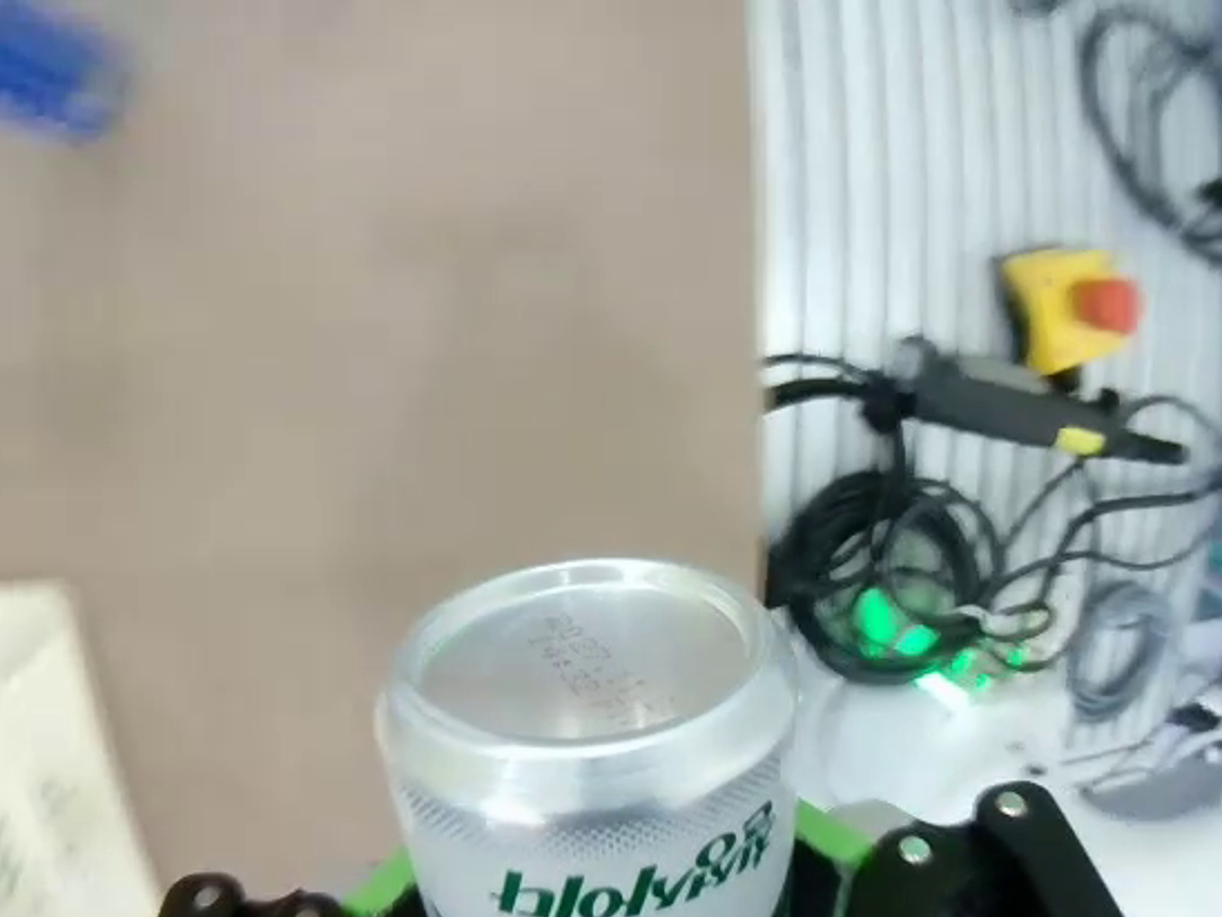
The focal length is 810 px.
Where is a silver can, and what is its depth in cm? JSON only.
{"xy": [589, 715], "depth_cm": 9.2}
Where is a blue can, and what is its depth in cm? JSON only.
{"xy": [23, 61], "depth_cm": 19.4}
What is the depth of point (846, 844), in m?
0.106
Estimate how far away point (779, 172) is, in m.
0.455
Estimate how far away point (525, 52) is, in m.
0.298
